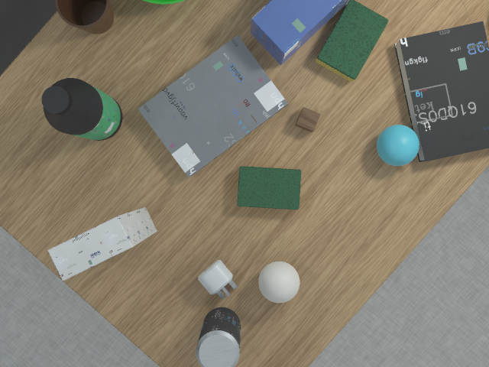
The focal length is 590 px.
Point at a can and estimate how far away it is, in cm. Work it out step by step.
Location: (219, 339)
Edge pixels: (199, 337), (239, 337)
Span in the image = 239 − 199 = 40 px
True span ≈ 5.0 cm
Depth = focal length × true span / span in the image = 590 × 5.0 / 40 = 73.8 cm
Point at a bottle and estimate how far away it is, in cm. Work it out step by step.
Location: (81, 110)
Edge pixels: (69, 133), (93, 86)
Span in the image = √((93 − 69)² + (133 − 86)²) = 53 px
True span ≈ 6.3 cm
Depth = focal length × true span / span in the image = 590 × 6.3 / 53 = 70.1 cm
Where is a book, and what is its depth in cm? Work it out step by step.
Location: (213, 106)
Edge pixels: (163, 143), (262, 69)
Span in the image = √((262 − 163)² + (143 − 69)²) = 124 px
True span ≈ 16.9 cm
Depth = focal length × true span / span in the image = 590 × 16.9 / 124 = 80.4 cm
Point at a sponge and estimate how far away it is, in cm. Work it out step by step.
Location: (351, 40)
Edge pixels: (333, 72), (369, 9)
Span in the image = √((369 − 333)² + (72 − 9)²) = 73 px
True span ≈ 9.8 cm
Depth = focal length × true span / span in the image = 590 × 9.8 / 73 = 79.2 cm
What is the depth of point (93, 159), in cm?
83.8
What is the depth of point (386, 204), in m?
0.838
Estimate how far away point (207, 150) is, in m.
0.813
